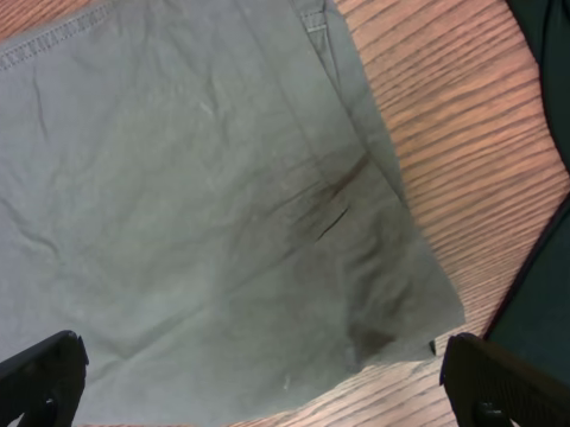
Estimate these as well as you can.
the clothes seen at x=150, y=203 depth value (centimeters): 26.7
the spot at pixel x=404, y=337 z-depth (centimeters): 25.6
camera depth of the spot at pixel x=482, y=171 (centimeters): 25.0
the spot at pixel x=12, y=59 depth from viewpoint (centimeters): 24.1
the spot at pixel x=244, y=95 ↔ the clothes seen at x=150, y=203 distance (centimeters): 9.9
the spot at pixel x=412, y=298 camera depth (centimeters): 25.4
